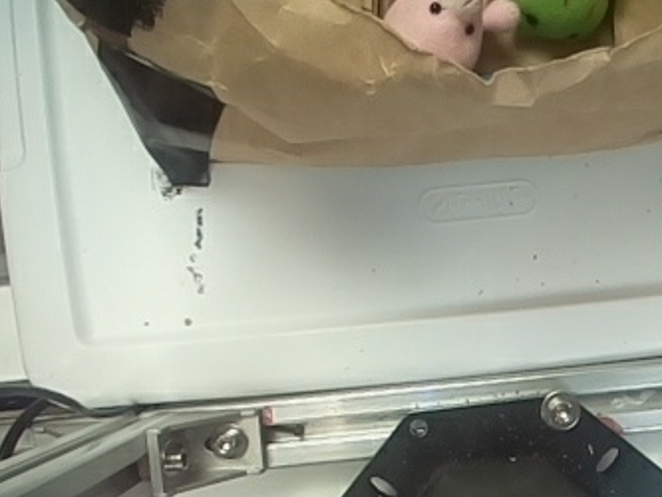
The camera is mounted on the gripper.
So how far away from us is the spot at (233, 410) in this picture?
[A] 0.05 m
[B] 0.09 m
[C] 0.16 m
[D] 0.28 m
D

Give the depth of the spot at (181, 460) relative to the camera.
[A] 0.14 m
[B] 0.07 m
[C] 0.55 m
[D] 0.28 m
D

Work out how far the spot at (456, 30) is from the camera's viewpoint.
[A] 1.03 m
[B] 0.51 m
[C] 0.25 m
C

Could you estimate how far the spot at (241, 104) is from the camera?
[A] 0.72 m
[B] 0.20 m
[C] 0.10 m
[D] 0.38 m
B

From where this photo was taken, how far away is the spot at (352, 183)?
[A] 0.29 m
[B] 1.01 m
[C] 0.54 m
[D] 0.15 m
A

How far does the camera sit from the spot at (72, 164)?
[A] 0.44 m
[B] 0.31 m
B

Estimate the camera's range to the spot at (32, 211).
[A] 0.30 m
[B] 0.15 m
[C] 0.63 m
A

